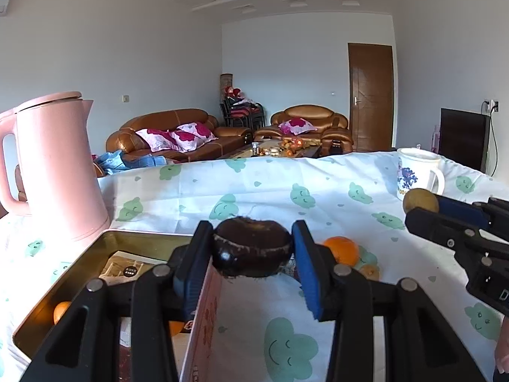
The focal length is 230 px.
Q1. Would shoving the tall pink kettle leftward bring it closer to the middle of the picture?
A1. no

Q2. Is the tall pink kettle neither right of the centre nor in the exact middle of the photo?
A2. yes

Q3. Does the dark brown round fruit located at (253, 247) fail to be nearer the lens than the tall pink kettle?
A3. no

